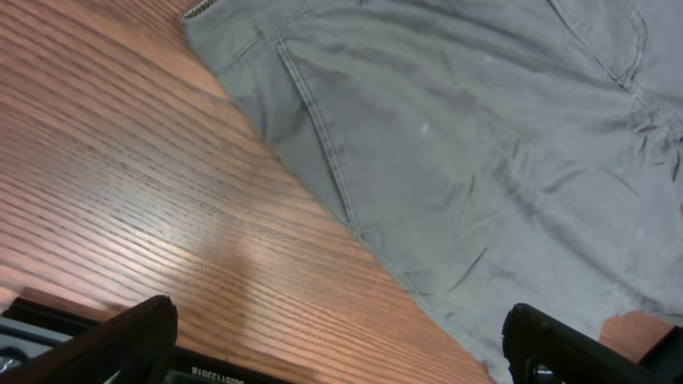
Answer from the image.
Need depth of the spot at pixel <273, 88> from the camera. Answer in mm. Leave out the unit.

231

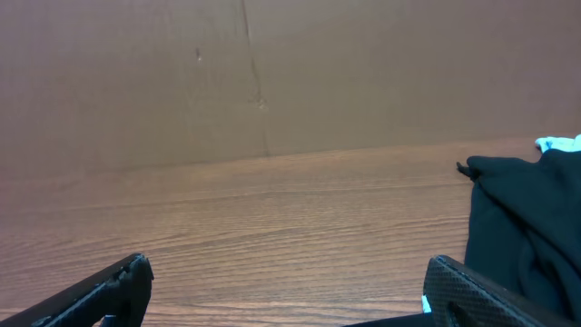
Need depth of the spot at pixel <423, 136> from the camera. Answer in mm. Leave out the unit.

602

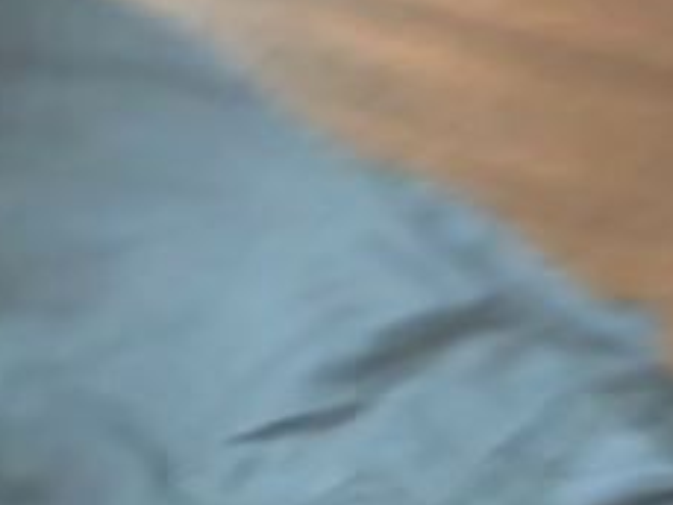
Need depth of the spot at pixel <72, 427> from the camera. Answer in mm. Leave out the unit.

240

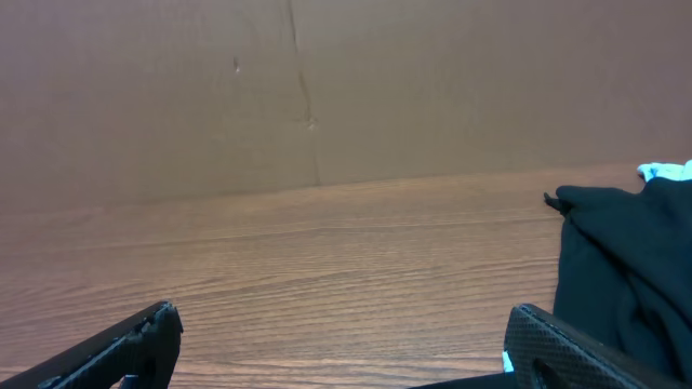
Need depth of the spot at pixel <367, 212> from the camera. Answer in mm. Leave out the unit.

535

